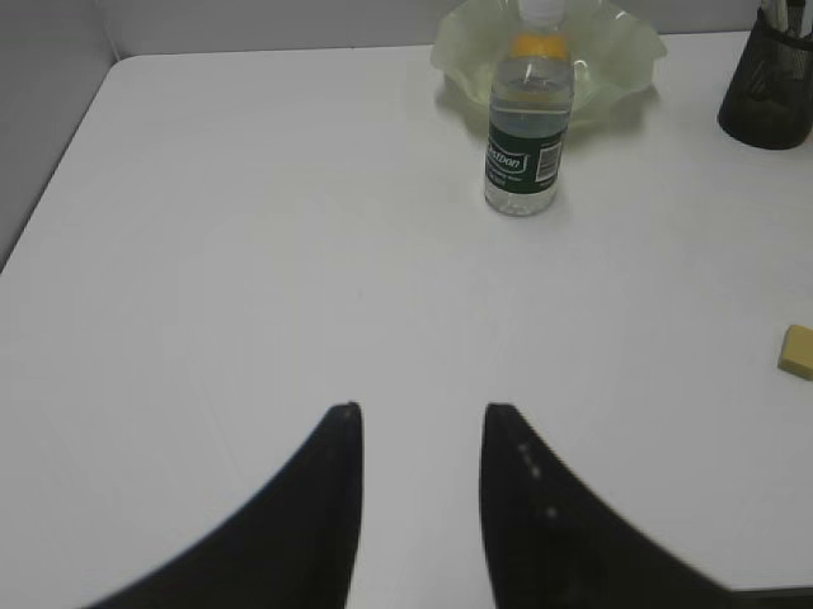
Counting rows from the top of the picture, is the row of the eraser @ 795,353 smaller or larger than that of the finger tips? smaller
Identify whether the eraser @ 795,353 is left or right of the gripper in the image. right
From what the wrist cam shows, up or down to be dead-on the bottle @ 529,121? up
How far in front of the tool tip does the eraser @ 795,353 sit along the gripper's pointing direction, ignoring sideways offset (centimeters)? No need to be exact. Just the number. 26
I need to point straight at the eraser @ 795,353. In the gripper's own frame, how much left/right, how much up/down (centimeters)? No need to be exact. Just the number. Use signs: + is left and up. [-24, -11]
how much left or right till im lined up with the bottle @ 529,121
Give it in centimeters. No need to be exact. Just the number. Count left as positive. -8
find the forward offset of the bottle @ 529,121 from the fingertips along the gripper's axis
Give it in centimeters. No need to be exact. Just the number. 35
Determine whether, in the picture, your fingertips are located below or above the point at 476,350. below
